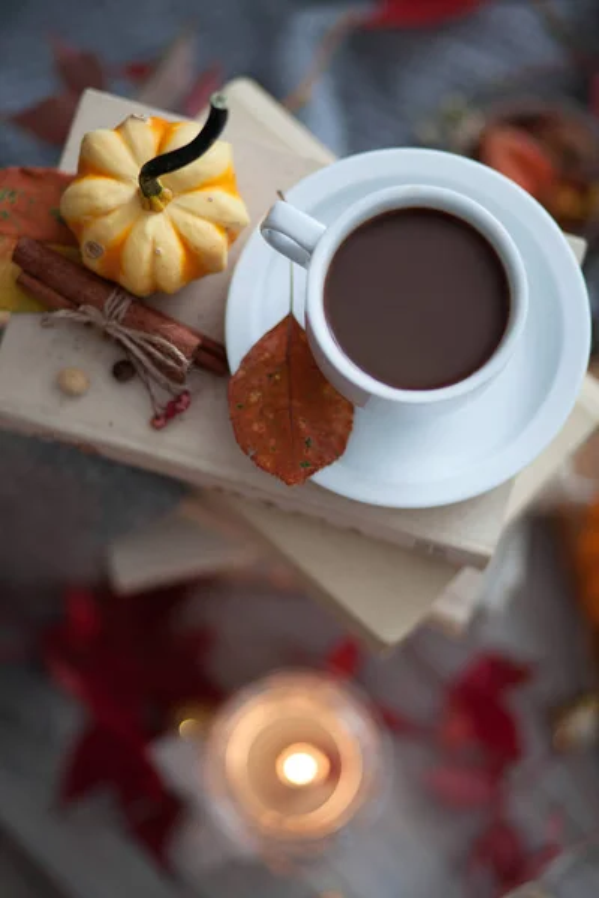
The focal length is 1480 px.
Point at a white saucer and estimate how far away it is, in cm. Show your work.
Location: (490, 413)
Edges: (340, 162), (511, 476)
Size in the image = √((511 - 340)² + (476 - 162)²) = 358 px
Physical size ≈ 14.7 cm
Distance from the camera = focal length · physical size / size in the image = 1480 · 14.7 / 358 = 60.8 cm
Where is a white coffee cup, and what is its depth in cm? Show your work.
Location: (321, 255)
Edges: (267, 216), (509, 356)
Size in the image = √((509 - 267)² + (356 - 216)²) = 280 px
Physical size ≈ 10.6 cm
Distance from the camera = focal length · physical size / size in the image = 1480 · 10.6 / 280 = 56.0 cm
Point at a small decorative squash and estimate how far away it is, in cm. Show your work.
Location: (156, 201)
Edges: (101, 274), (225, 105)
Size in the image = √((225 - 101)² + (274 - 105)²) = 210 px
Physical size ≈ 8.3 cm
Distance from the camera = focal length · physical size / size in the image = 1480 · 8.3 / 210 = 58.5 cm
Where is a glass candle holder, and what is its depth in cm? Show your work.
Location: (294, 764)
Edges: (231, 837), (355, 692)
Size in the image = √((355 - 231)² + (837 - 692)²) = 191 px
Physical size ≈ 10.5 cm
Distance from the camera = focal length · physical size / size in the image = 1480 · 10.5 / 191 = 81.4 cm
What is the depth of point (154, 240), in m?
0.580
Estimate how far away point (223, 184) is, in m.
0.595
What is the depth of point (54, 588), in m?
0.867
